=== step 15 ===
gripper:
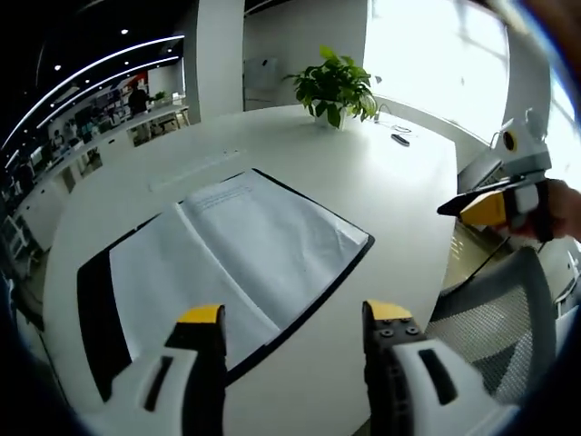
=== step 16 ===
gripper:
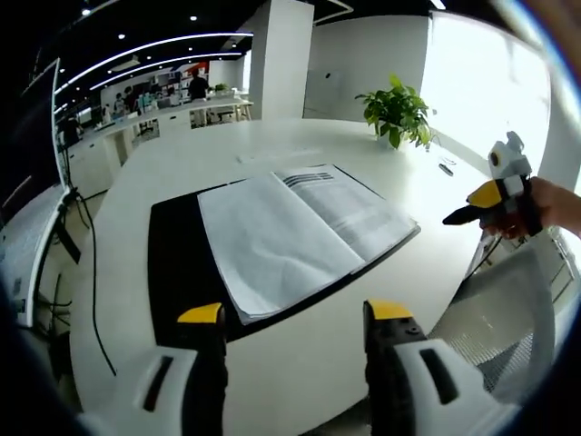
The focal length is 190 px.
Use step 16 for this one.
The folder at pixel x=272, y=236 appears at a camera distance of 29 centimetres.
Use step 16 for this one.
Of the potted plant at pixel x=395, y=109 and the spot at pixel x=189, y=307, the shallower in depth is the spot at pixel x=189, y=307.
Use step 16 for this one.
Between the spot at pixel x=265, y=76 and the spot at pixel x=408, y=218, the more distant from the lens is the spot at pixel x=265, y=76.
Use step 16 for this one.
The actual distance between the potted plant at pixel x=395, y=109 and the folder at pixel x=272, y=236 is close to 81 centimetres.
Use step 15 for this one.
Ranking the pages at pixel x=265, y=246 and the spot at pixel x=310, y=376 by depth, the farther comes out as the pages at pixel x=265, y=246.
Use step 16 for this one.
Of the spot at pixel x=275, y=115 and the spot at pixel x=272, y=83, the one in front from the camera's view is the spot at pixel x=272, y=83.
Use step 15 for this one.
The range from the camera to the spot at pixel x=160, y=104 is 305 centimetres.
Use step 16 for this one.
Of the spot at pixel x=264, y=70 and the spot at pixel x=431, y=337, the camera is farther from the spot at pixel x=264, y=70.
